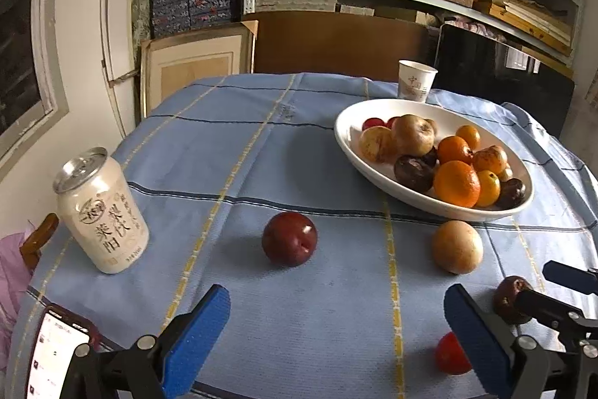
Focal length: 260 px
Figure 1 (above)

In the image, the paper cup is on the right.
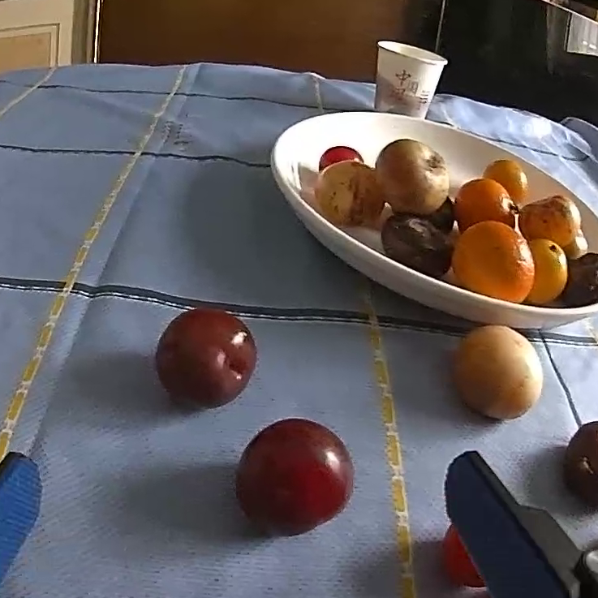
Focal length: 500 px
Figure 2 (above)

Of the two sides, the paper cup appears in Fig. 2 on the right.
